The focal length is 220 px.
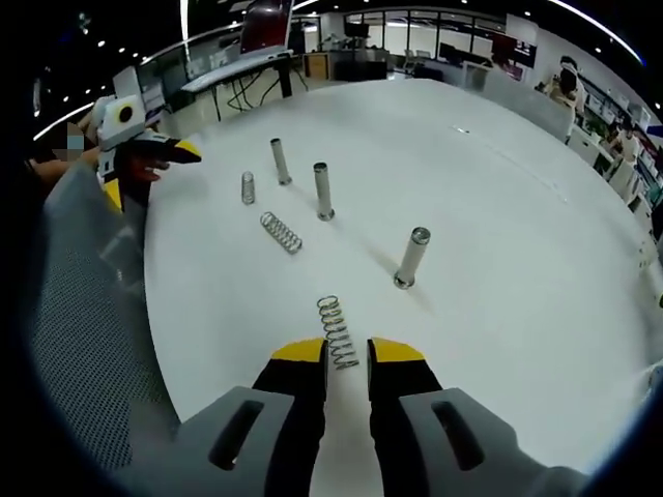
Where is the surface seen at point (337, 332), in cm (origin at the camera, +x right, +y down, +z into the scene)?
(-0.1, 5.9, 14.2)

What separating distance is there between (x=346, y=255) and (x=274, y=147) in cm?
13.9

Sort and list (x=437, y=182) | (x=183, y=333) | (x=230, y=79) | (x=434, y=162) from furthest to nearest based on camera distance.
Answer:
1. (x=230, y=79)
2. (x=434, y=162)
3. (x=437, y=182)
4. (x=183, y=333)

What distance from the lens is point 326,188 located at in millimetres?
185

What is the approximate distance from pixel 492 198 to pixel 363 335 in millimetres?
228

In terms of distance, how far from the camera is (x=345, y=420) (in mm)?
104

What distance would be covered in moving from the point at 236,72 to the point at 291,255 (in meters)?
0.451

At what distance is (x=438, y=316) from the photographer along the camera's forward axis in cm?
14.3

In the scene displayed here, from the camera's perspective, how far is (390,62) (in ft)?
12.089

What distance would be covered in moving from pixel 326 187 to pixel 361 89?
58.6cm

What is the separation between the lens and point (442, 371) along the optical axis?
11.8 centimetres

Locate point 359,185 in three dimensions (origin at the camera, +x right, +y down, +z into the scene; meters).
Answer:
(0.023, -0.067, 0.239)

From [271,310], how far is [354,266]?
73 mm

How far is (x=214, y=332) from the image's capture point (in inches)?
5.61

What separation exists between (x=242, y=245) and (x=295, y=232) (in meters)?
0.053

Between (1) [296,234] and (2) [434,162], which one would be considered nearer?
(1) [296,234]

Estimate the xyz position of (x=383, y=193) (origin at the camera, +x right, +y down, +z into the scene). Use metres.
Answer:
(0.048, -0.057, 0.230)

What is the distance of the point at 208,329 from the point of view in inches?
5.67

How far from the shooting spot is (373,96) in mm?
500

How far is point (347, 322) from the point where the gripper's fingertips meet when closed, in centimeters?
2.2

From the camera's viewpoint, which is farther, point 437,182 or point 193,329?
point 437,182

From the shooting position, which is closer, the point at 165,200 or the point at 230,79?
the point at 165,200

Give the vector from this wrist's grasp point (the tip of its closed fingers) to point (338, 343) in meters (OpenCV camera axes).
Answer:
(-0.005, 0.004, 0.012)

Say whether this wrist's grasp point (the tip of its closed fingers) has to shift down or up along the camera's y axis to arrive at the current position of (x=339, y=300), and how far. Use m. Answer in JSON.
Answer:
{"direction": "up", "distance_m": 0.022}

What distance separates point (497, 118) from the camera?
0.463 m

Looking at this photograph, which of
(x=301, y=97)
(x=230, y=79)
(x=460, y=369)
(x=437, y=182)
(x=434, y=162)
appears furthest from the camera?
(x=301, y=97)

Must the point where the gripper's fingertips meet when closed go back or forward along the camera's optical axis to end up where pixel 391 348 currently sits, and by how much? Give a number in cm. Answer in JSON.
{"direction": "back", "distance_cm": 3.2}
